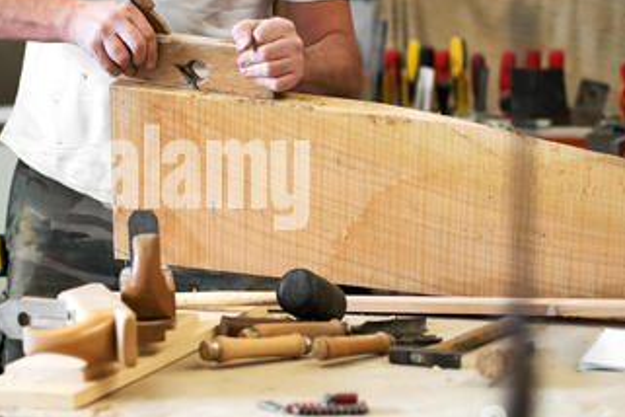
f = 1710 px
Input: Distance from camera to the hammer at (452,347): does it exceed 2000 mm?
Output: yes
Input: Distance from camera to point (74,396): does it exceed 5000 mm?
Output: no
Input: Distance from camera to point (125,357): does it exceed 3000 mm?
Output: no
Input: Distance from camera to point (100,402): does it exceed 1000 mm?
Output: yes
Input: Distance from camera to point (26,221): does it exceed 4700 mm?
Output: no
